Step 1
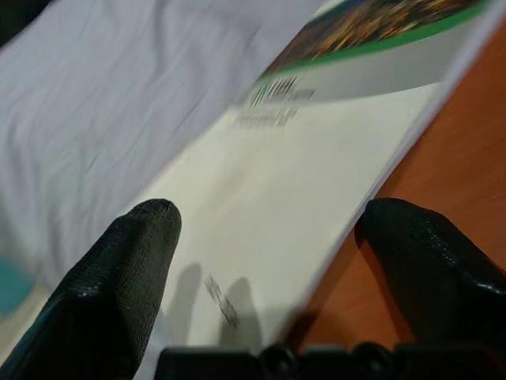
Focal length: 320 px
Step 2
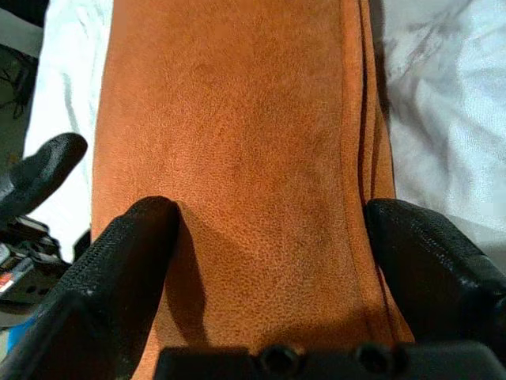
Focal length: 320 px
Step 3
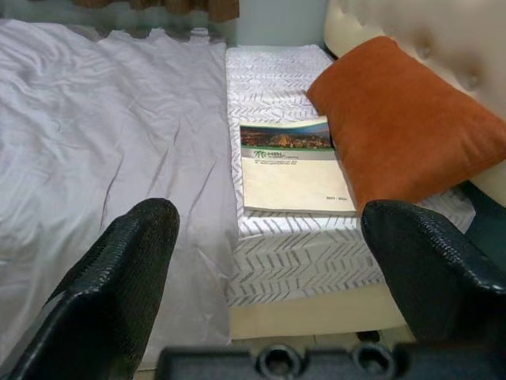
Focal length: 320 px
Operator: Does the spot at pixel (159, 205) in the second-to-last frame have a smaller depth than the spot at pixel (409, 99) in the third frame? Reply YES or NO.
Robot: YES.
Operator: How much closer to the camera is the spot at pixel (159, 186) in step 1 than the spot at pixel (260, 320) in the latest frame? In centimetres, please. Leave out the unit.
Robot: 42.6
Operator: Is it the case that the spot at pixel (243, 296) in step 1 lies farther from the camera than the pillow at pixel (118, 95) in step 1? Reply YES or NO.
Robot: NO.
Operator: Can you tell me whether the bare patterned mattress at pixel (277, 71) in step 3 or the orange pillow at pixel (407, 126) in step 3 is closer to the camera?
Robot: orange pillow
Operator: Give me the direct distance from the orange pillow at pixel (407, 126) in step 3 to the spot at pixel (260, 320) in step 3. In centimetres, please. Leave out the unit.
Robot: 45.9
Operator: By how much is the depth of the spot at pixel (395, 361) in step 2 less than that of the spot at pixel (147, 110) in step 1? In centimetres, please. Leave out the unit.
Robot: 22.2
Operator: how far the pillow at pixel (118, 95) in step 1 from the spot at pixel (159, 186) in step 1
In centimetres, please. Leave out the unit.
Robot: 13.1
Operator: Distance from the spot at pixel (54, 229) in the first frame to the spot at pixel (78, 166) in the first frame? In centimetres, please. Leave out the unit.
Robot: 5.6
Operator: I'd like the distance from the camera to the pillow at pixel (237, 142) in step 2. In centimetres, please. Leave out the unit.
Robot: 10.4
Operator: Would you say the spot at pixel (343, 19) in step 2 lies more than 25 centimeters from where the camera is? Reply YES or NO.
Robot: NO.
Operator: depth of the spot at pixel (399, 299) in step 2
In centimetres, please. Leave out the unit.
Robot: 8.7
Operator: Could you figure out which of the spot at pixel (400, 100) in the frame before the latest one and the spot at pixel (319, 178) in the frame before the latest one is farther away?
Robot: spot at pixel (400, 100) in the frame before the latest one
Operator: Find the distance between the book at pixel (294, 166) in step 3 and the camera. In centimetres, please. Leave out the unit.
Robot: 62.7
